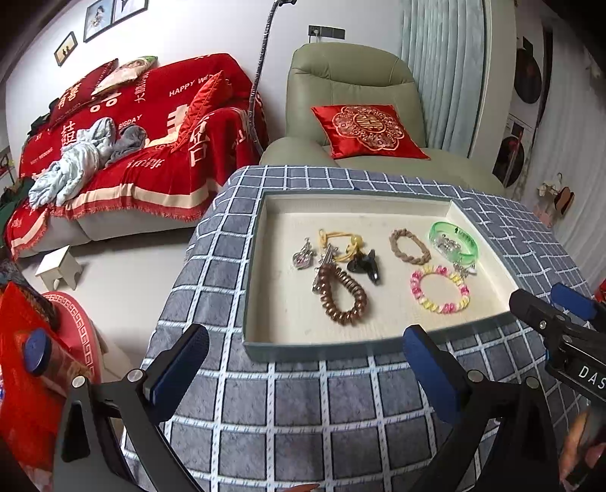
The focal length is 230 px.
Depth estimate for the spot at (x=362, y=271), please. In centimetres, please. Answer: about 23.4 cm
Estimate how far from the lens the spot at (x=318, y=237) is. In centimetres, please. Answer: about 27.4 cm
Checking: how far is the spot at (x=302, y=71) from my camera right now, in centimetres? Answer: about 91.6 cm
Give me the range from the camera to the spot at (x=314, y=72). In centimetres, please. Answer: about 91.8 cm
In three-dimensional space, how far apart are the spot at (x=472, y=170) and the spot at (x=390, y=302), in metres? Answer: about 0.936 m
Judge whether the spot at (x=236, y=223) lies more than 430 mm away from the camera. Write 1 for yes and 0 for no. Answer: 0
